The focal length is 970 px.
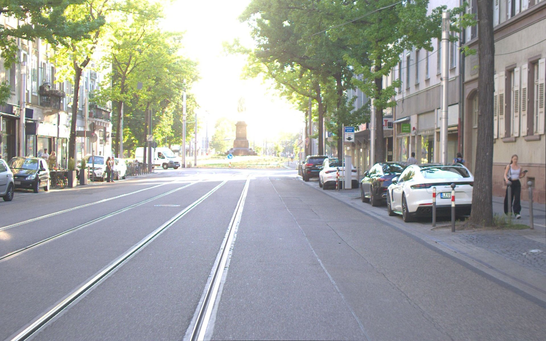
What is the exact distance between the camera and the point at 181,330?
8507mm

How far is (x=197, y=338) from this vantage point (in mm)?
8141

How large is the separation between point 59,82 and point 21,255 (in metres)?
53.9

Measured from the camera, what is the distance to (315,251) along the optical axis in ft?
50.7

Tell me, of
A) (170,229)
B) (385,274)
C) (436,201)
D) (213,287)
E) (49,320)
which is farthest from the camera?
(436,201)

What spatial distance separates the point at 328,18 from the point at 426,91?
16.7m

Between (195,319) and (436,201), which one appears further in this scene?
(436,201)

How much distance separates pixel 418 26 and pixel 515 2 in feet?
12.8

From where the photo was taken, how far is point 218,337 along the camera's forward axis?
8.12 meters

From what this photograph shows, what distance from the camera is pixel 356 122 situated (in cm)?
5455

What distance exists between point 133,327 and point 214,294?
2271mm

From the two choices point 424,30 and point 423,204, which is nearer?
point 423,204

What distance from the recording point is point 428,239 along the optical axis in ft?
61.0

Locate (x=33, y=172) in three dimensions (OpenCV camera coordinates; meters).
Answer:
(-9.99, 0.21, 40.94)

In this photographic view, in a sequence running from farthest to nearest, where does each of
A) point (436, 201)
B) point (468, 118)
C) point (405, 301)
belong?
point (468, 118) > point (436, 201) > point (405, 301)

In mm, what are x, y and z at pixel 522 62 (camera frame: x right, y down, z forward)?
(8736, -3607, 33900)

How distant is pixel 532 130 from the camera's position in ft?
106

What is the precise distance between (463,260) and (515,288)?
312 cm

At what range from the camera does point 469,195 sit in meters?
22.6

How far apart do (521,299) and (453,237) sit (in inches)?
304

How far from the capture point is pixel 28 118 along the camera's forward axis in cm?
5814

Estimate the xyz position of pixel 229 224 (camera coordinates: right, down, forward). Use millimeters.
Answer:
(-902, 1239, 21282)

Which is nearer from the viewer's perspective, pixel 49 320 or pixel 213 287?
pixel 49 320
